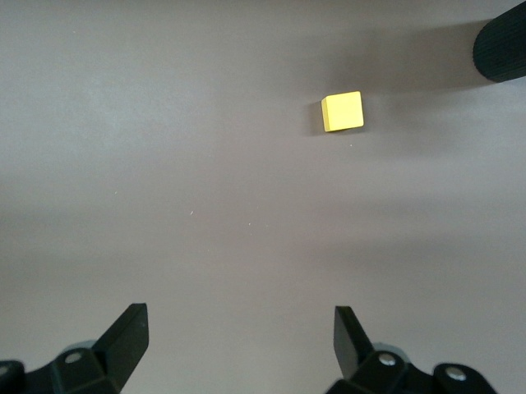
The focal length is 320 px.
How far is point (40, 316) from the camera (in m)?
0.575
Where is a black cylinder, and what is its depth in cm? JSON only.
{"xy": [499, 48], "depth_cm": 42.8}
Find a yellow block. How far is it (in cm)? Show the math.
Location: (342, 108)
Opposite edges: (323, 114), (362, 109)
Size in pixels = √((362 - 323)² + (114 - 109)²) = 39 px
Physical size ≈ 5.6 cm
Depth = focal length · physical size / size in pixels = 320 · 5.6 / 39 = 45.9 cm
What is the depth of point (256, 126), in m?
0.514
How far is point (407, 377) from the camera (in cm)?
9.9
